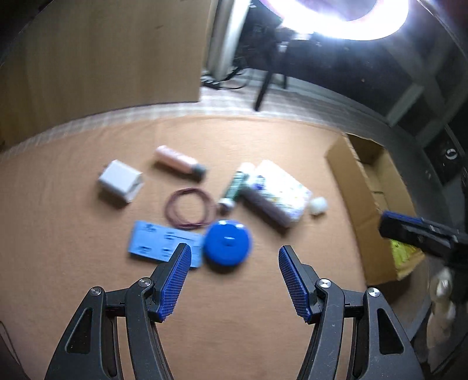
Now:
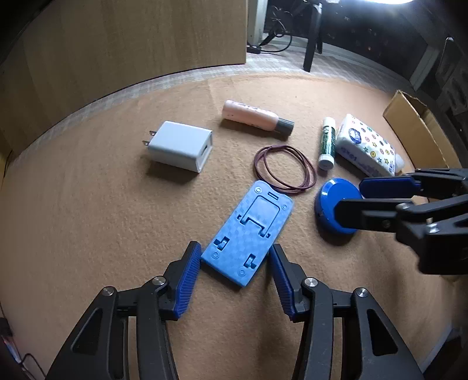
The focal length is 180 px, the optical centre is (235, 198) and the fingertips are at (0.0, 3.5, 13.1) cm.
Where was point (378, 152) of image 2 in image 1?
[281, 198]
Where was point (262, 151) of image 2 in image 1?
[175, 191]
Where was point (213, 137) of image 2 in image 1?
[144, 176]
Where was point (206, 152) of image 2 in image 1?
[137, 188]
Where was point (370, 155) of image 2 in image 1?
[270, 200]
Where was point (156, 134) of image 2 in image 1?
[106, 169]
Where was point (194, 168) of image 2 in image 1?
[125, 199]
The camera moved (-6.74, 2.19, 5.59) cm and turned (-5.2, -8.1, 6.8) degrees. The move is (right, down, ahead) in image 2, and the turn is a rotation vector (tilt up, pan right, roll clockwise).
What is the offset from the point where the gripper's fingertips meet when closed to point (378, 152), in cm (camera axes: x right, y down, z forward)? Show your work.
In image 1: (281, 198)
Lens distortion: too large to triangulate
Depth by eye ≈ 13.9 cm
Right of the camera ≈ 14.9 cm
Down from the camera ≈ -4.8 cm
From the fingertips = (right, down, depth) − fingertips = (14.9, -4.8, 13.9) − (0.0, 3.5, 13.1) = (14.9, -8.3, 0.8) cm
Between the fingers? no
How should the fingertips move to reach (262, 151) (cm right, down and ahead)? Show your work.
In image 1: (175, 191)
Lens distortion: small
Without the rotation = (175, 191) rotated by (5.2, 8.1, -6.8) degrees = (201, 181)
Shift in x = 201 − 262 = -61 px
Pixels from centre = 201 − 235 = -34 px
Depth = (focal length × move right − pixels from centre × move ahead) ÷ shift = (180 × (-6.74) − (-34) × 5.59) ÷ (-61) = (-1213.2 − (-190.06)) ÷ (-61) = -1023.14 ÷ (-61) = 16.8 cm
Right of the camera ≈ 2.6 cm
Down from the camera ≈ -4.5 cm
From the fingertips = (right, down, depth) − fingertips = (2.6, -4.5, 16.8) − (0.0, 3.5, 13.1) = (2.6, -8.0, 3.7) cm
Between the fingers? no
